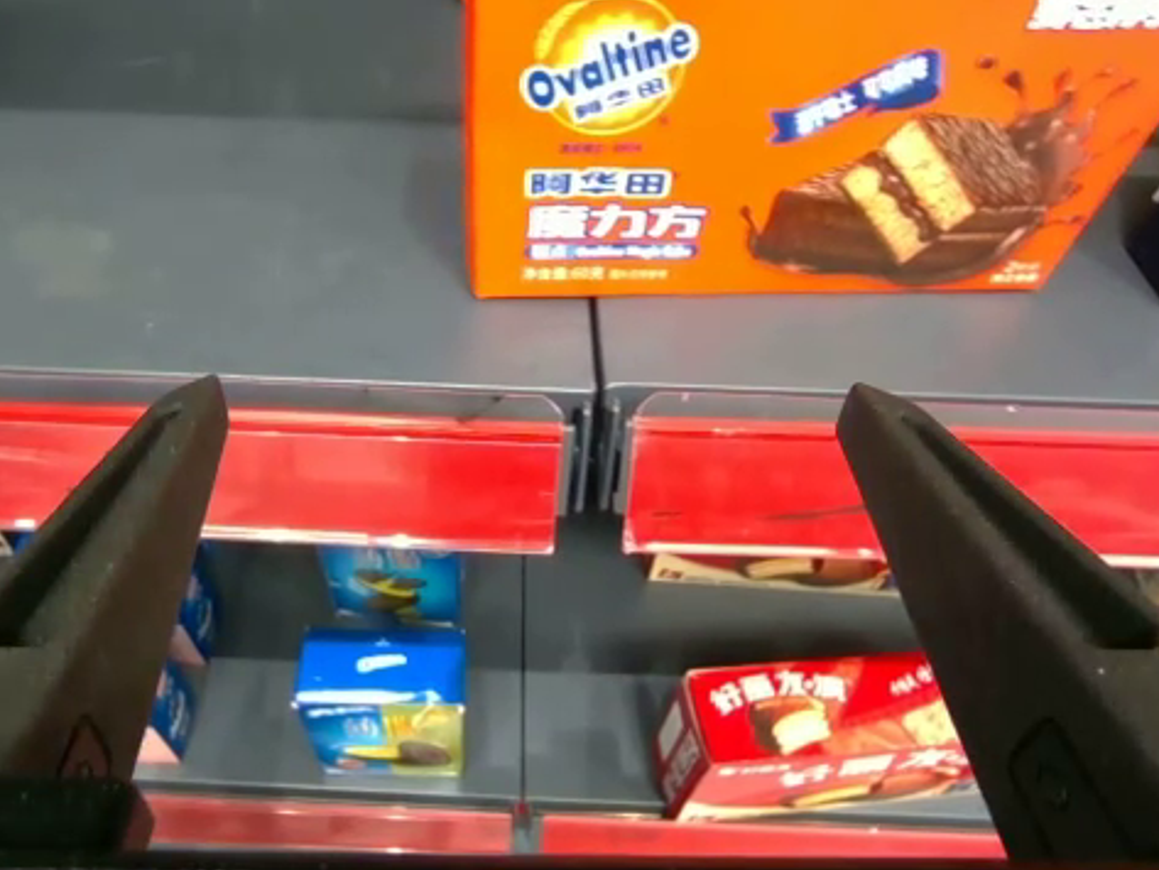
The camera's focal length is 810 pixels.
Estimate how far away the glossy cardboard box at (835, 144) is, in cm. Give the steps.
Physical span ~ 19.2 cm
Edge pixels: (466, 144), (1145, 144)
Apparent span = 1145 - 466 = 679 px
Depth = focal length * physical span / apparent span = 810 * 19.2 / 679 = 22.9 cm
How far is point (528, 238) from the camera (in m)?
0.25
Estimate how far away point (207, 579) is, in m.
0.61
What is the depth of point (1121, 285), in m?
0.27
